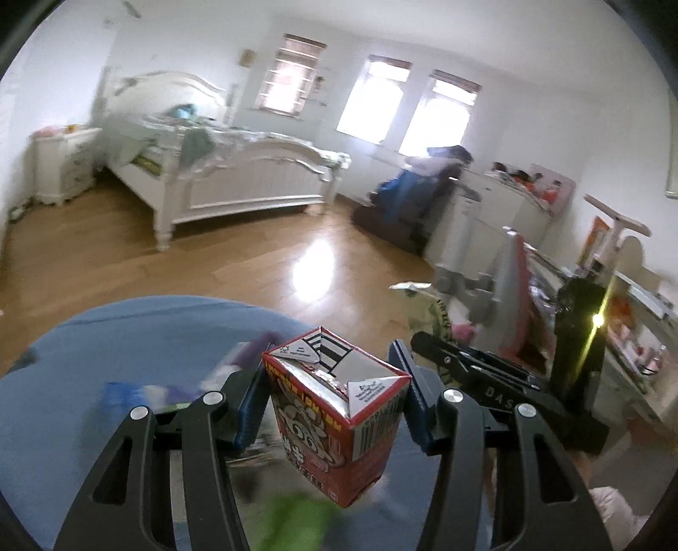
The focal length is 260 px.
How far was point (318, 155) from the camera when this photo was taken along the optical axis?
2123 mm

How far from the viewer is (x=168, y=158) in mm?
998

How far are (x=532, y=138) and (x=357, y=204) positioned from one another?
8.581 ft

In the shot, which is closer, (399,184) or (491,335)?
(491,335)

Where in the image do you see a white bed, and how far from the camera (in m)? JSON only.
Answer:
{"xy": [237, 178], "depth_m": 1.532}

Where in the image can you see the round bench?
(98, 339)

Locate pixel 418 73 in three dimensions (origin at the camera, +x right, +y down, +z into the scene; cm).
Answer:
(116.7, -285.0, 257.4)

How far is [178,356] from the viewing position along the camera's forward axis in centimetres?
23.9

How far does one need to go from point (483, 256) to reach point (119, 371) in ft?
8.061

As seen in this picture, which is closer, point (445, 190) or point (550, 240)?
point (550, 240)

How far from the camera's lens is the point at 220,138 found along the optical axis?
1183mm

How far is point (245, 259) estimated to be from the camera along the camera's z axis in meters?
1.527

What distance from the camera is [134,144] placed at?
1293 mm

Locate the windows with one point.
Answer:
(373, 106)

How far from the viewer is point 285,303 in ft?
4.319

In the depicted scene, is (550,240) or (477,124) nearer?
(550,240)

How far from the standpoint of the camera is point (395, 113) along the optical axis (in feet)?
9.786

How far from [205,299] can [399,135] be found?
138.80 inches

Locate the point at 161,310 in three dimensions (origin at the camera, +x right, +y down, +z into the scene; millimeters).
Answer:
(-212, 35, 270)

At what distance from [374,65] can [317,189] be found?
2.492 m

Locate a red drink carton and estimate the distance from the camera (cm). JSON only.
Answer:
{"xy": [339, 419], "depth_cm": 7.5}
